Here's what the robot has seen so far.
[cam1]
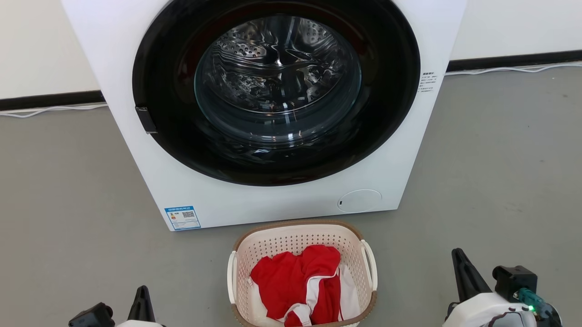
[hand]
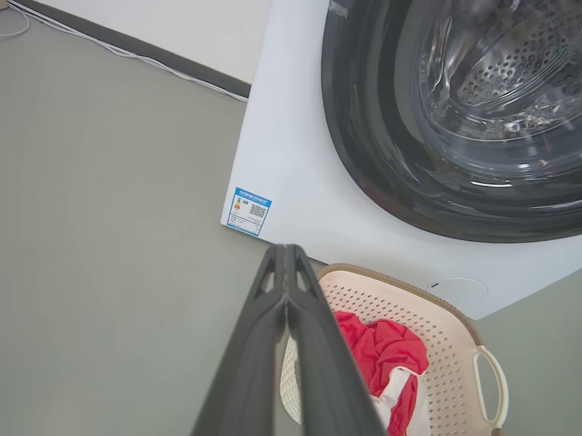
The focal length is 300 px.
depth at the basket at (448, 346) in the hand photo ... 51.2 cm
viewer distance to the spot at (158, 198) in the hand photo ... 61.4 cm
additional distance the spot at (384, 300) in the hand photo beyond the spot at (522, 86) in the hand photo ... 17.8 cm
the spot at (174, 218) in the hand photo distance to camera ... 59.8 cm
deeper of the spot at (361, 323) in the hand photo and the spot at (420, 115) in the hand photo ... The spot at (361, 323) in the hand photo
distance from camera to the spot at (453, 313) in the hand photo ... 50.2 cm
